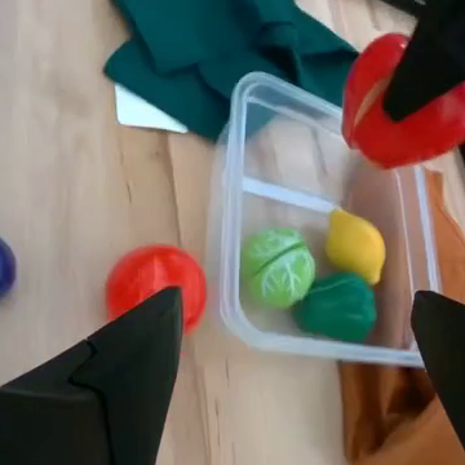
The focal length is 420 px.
Measured left/right from the fingertips, the round red toy tomato at column 158, row 266 sits six centimetres left.
The photo places the small white card at a depth of twenty-eight centimetres.
In the plane perpendicular to the gripper's axis, the tool must move to align with the small white card by nine centimetres left and three centimetres up.
The round red toy tomato at column 158, row 266 appears at a camera distance of twenty-two centimetres.
In this image, the depth of the yellow lemon-shaped toy is roughly thirty-one centimetres.
Measured against the claw, the yellow lemon-shaped toy lies right.
